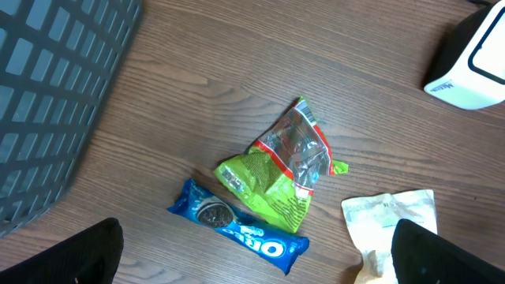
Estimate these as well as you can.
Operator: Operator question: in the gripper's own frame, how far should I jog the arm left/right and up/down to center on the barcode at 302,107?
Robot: right by 6.8 cm; down by 4.1 cm
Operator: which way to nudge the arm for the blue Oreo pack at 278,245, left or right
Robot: right
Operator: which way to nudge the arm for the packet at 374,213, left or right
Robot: right
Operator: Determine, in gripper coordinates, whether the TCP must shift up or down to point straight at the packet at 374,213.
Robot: down
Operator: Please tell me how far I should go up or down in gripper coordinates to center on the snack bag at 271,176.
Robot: down by 12.0 cm
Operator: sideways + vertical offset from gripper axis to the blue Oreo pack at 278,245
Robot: right by 3.3 cm; down by 20.1 cm
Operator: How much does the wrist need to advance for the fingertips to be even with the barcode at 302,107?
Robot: 27.2 cm
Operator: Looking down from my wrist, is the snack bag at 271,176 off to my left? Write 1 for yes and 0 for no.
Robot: 0
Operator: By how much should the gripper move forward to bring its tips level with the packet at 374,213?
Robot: 23.0 cm
